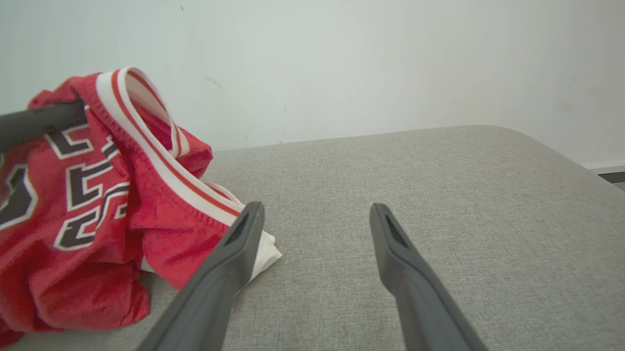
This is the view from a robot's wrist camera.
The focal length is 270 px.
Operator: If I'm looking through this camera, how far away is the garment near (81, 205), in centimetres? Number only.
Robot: 16.4
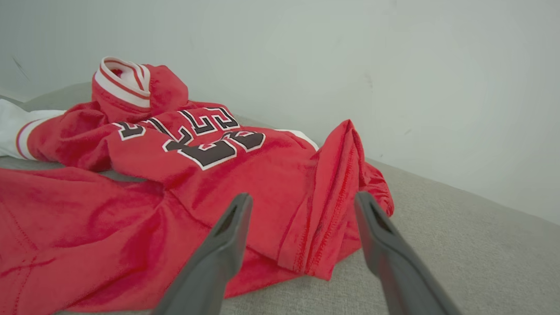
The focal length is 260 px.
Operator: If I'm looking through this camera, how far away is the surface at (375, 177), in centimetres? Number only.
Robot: 27.5
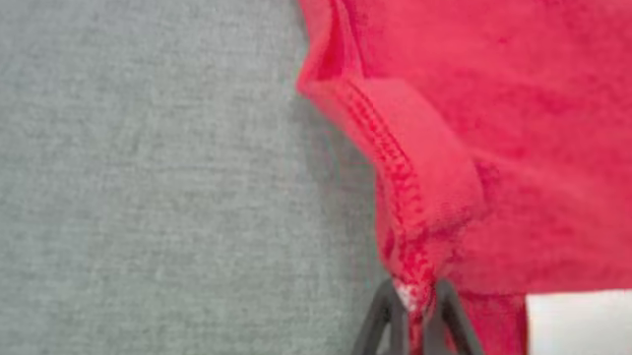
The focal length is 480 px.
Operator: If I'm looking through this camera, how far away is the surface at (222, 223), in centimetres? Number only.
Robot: 11.6
